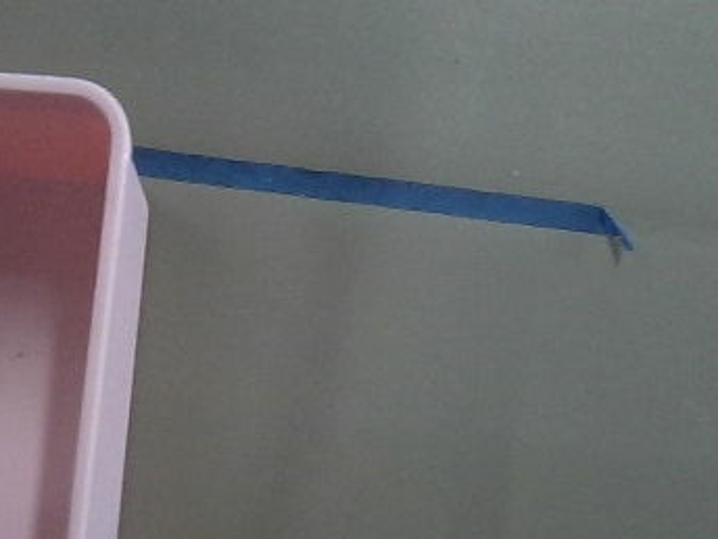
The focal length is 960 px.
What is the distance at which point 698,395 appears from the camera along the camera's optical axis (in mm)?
345

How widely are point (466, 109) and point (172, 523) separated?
17.8 centimetres

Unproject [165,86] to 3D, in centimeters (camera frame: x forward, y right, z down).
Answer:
(33.8, -6.8, -6.4)

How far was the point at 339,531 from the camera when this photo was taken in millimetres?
334

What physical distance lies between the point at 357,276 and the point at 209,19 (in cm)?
10.5

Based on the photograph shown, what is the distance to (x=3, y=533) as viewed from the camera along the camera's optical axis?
325 mm

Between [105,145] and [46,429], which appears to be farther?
[46,429]

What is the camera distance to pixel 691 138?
1.149 feet

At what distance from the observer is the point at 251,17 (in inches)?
13.45

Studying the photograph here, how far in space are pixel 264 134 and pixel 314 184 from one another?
0.025 m

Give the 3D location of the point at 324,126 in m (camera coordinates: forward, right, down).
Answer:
(0.341, -0.012, -0.050)

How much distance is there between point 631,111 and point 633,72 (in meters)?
0.014

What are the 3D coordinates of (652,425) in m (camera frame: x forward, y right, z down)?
(0.343, 0.102, 0.054)

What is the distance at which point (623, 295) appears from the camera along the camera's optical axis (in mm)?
345

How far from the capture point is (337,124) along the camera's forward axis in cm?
34.2

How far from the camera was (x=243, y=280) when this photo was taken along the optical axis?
33.6 cm

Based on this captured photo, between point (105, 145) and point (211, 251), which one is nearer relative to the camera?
point (105, 145)

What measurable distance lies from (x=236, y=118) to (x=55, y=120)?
91mm

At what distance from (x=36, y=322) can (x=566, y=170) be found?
0.193 metres

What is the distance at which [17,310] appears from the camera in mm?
329
